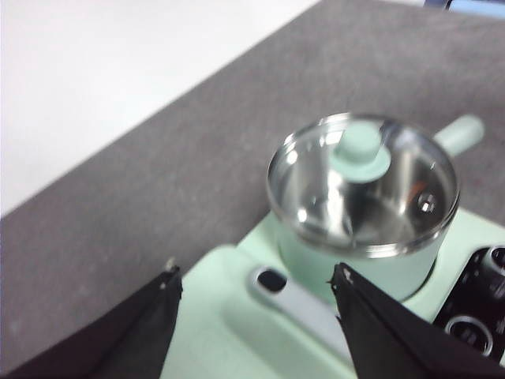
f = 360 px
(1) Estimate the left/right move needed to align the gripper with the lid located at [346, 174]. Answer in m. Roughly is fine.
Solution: For the lid located at [346, 174]: 0.07 m to the right.
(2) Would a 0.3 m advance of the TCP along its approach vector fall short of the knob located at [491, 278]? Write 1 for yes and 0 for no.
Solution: 0
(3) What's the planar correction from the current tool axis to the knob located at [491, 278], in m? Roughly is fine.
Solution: Aligning the claw with the knob located at [491, 278] in gripper coordinates takes 0.20 m to the right and 0.11 m down.
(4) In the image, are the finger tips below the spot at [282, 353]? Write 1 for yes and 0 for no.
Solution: 0.
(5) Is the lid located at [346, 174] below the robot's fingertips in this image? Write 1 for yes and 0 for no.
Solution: 0.
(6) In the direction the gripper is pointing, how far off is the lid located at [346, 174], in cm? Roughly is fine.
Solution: Around 17 cm forward.
